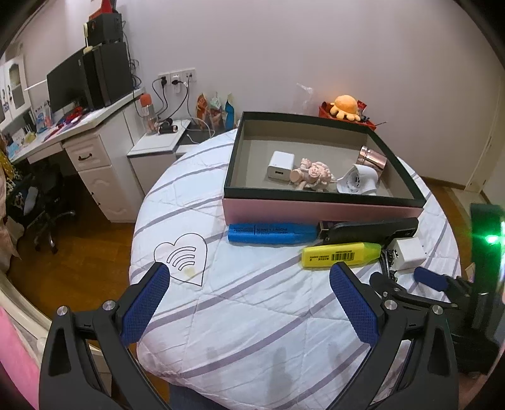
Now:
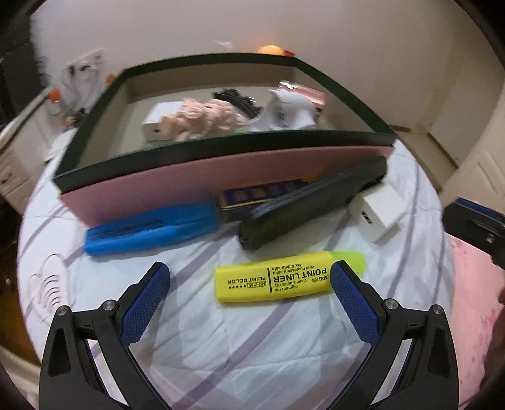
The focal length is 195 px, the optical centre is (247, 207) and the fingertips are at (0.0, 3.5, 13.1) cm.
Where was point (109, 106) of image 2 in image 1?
[239, 142]
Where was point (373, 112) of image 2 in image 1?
[414, 183]
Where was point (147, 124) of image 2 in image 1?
[272, 166]
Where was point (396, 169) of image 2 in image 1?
[427, 225]
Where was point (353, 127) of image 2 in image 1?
[400, 192]
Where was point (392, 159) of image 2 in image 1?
[425, 217]
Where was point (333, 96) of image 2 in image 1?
[391, 164]
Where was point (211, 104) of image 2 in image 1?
[318, 166]
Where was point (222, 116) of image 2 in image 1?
[326, 177]
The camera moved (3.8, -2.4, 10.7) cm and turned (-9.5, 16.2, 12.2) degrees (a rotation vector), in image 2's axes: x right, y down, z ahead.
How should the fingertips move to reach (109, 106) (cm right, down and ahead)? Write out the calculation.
In image 1: (239, 142)
Lens distortion: too large to triangulate
Depth by eye ≈ 16.0 cm
Right of the camera ≈ -16.1 cm
Down from the camera ≈ -11.7 cm
Offset = (right, down, depth) - fingertips = (-16.1, -11.7, 16.0) - (0.0, 3.5, 13.1) = (-16.1, -15.2, 2.9) cm
If I closed now, would that point be between the fingertips? no
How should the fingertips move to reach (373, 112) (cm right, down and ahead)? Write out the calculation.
In image 1: (414, 183)
Lens distortion: too large to triangulate
Depth by eye ≈ 15.5 cm
Right of the camera ≈ 13.2 cm
Down from the camera ≈ -10.0 cm
Offset = (right, down, depth) - fingertips = (13.2, -10.0, 15.5) - (0.0, 3.5, 13.1) = (13.2, -13.5, 2.4) cm
If I closed now, would that point be between the fingertips? no
